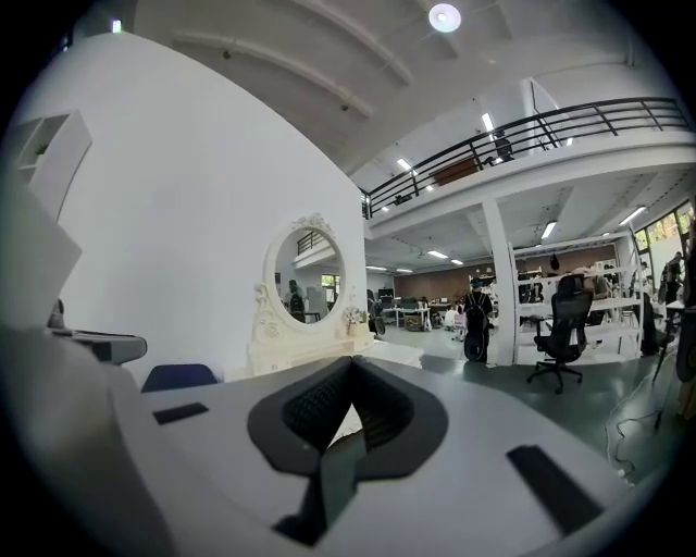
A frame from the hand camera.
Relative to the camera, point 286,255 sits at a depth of 88.6 cm.
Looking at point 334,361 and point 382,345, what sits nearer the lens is point 334,361.
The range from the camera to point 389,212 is 323.9 cm.
